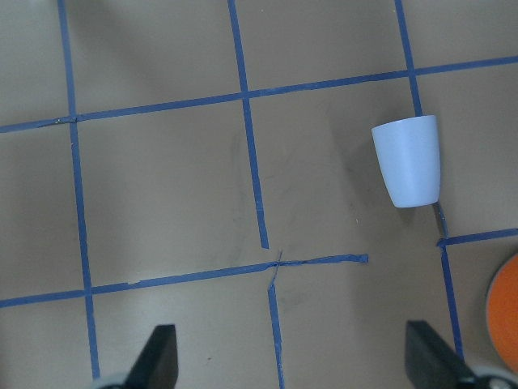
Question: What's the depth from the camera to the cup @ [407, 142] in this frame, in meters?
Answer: Along the camera's viewing axis, the cup @ [407, 142] is 0.451 m out.

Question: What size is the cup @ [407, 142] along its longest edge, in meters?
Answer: Based on the photo, the length of the cup @ [407, 142] is estimated at 0.107 m.

